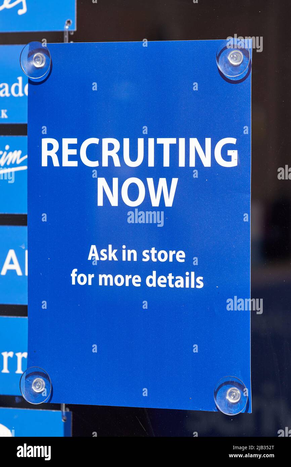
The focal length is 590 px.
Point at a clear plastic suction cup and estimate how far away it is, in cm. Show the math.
Pixel: (233, 58)
Opposite edges: (232, 39), (234, 80)
Span in pixels = sqrt((234 - 232)^2 + (80 - 39)^2) = 41 px
Physical span: about 4.6 cm
Distance from the camera = focal length * physical span / span in pixels = 590 * 4.6 / 41 = 66.2 cm
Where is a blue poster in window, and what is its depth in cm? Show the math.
Pixel: (139, 225)
Opposite edges: (136, 43), (142, 405)
Span in pixels = sqrt((142 - 136)^2 + (405 - 43)^2) = 362 px
Physical span: about 40.8 cm
Distance from the camera = focal length * physical span / span in pixels = 590 * 40.8 / 362 = 66.5 cm
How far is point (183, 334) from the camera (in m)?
0.669
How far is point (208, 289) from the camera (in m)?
0.664
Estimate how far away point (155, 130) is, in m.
0.666
